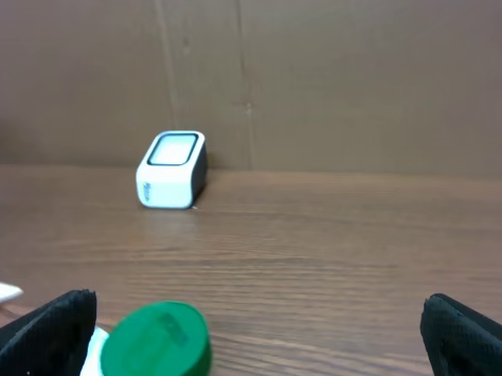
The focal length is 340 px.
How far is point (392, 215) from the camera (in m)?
0.48
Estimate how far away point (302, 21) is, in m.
0.53
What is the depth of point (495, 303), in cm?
32.6
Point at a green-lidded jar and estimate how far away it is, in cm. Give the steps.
Position in the image: (158, 344)
Edges: (108, 338), (209, 338)
Size in pixels = 209 - 108 = 101 px
Physical size ~ 6.4 cm
Distance from the camera = focal length * physical size / size in pixels = 340 * 6.4 / 101 = 21.5 cm
